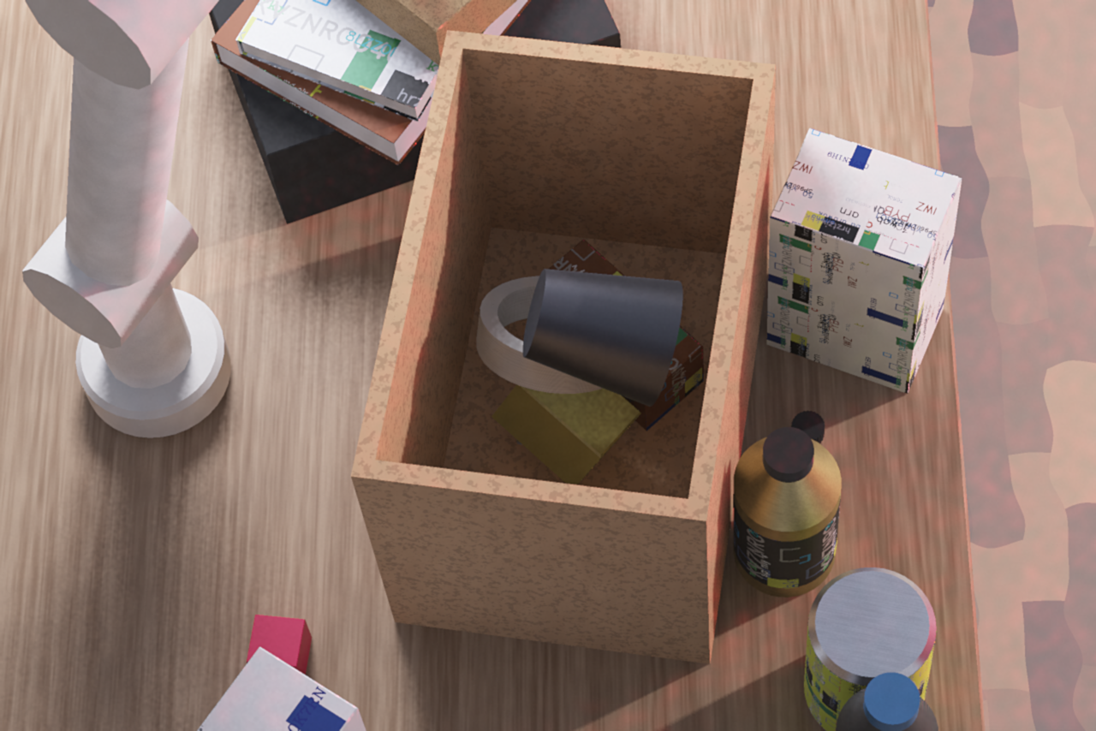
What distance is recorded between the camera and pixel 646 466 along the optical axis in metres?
1.755

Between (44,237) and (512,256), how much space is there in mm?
322

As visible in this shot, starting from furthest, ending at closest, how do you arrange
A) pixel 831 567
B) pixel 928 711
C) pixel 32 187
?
1. pixel 32 187
2. pixel 831 567
3. pixel 928 711

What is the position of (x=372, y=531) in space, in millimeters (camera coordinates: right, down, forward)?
(-102, 96, 1591)

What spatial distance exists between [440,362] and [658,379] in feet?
0.537

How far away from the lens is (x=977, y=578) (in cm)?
237.8

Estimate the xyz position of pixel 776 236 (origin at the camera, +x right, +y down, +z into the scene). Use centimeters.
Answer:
(13.9, -7.8, 166.1)

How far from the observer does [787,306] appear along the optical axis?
5.686 ft

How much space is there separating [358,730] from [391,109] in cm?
44.0

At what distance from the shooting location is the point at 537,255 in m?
1.830

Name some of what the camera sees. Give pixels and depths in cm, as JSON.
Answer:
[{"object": "box", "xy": [860, 258], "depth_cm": 164.2}, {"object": "can", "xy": [865, 638], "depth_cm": 157.9}]

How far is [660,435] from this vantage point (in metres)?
1.764

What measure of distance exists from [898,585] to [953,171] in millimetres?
1036

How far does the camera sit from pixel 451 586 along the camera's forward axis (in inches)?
64.94

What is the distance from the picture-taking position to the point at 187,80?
1.915 m

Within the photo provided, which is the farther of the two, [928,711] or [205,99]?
[205,99]

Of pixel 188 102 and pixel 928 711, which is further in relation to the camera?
pixel 188 102

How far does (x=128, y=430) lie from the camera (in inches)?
70.08
